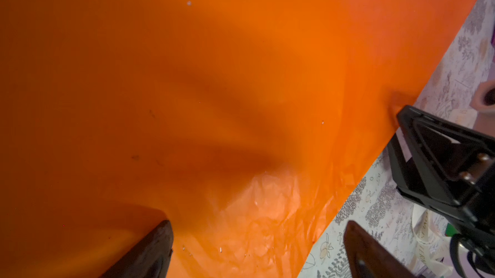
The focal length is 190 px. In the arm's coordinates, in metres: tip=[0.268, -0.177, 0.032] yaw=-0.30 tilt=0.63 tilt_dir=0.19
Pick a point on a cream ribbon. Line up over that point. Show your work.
Cream ribbon: at (421, 226)
Where the gripper would land: (234, 204)
Error right in the image: about 0.388 m
Error up in the image: about -0.177 m
Image right, in the arm's axes = (cos(yaw), sin(yaw)) = (cos(-0.30), sin(-0.30)) = (0.955, -0.296)
Image up, in the arm's axes = (-sin(yaw), cos(yaw)) = (0.296, 0.955)
Move = error right * image right + error up * image up = 0.388 * (0.955, -0.296) + (-0.177) * (0.296, 0.955) = (0.318, -0.284) m
Goal = tip + move = (0.268, -0.177) + (0.318, -0.284) = (0.586, -0.461) m
Distance to move = sqrt(0.318^2 + (-0.284)^2) = 0.426 m
Lined up before the move (within 0.02 m)? 0.426 >= 0.02, so no
